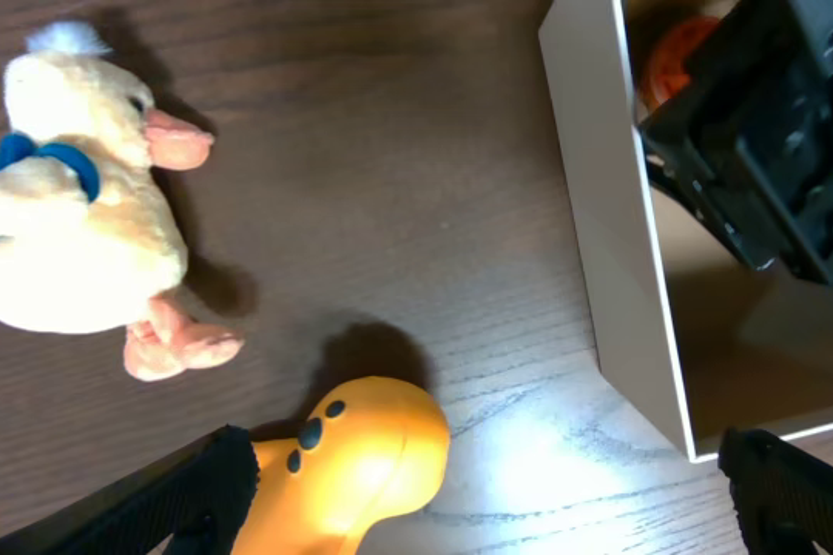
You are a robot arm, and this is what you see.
### need to line the fingers up with the plush duck at (x=87, y=244), which way, left or right?
Left.

### If the gripper moves 6 centimeters in the direction it points, is it still short of the plush duck at (x=87, y=244), or not? (yes/no)
Yes.

